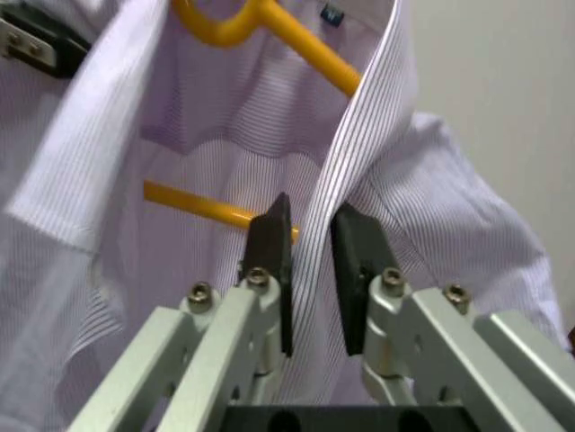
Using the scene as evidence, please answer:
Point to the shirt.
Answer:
(449,224)

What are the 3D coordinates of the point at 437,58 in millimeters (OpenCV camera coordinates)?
(274, -215, 522)

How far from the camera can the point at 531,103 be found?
19.28 inches

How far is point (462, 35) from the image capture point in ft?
1.65

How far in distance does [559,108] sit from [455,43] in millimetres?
184

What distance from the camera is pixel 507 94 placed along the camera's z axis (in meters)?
0.50

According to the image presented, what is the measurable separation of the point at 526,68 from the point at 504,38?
0.05m

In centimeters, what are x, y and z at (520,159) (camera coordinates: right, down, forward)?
(41.6, -7.7, 51.0)

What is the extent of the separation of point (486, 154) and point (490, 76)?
0.10m

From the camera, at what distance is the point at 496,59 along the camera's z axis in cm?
49.3

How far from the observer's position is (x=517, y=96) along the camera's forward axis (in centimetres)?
49.4

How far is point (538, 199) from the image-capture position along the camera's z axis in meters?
0.51

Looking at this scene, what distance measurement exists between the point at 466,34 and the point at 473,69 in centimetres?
4.7

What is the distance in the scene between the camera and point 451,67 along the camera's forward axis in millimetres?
517

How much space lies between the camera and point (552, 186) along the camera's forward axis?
0.50 metres
